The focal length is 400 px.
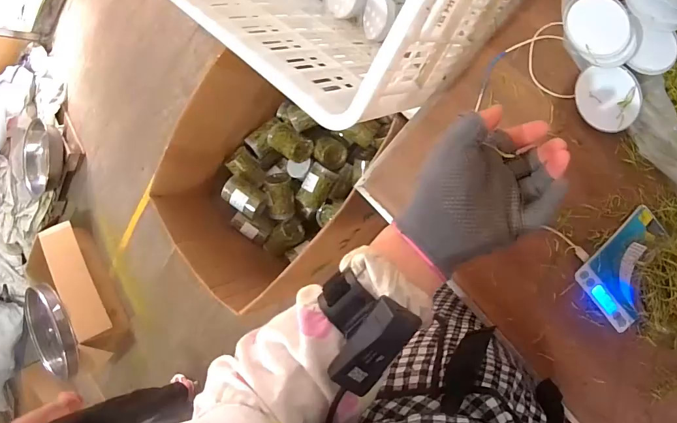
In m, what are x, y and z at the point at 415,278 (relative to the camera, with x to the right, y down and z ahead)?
(0.057, 0.050, 0.293)

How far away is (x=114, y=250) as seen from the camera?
82.25 inches

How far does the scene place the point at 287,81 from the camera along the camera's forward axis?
0.439 m

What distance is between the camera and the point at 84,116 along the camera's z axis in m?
2.181

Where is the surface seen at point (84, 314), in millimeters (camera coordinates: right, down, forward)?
(-1351, 544, 1777)

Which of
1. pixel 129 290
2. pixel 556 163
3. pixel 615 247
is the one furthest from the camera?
pixel 129 290

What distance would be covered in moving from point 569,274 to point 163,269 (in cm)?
188.5

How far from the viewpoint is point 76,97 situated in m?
2.264

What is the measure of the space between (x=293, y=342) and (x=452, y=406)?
0.149m

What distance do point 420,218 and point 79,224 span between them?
279.8 cm

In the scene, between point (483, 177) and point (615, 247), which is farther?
point (615, 247)

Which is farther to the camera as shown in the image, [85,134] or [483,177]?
[85,134]

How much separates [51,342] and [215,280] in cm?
186.8

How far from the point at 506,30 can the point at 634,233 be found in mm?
301

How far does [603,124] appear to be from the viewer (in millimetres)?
388

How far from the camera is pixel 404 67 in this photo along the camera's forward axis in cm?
41.8

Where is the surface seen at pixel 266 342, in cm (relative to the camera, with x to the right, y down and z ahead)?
(-5.4, 9.7, 28.4)

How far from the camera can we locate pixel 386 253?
29.6cm

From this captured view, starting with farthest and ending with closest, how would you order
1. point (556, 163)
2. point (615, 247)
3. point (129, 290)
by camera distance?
point (129, 290)
point (615, 247)
point (556, 163)

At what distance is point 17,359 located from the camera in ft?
11.807

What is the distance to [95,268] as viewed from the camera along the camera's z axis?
2.227 metres

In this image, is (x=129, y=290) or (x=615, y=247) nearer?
(x=615, y=247)

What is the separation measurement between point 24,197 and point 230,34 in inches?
105.91
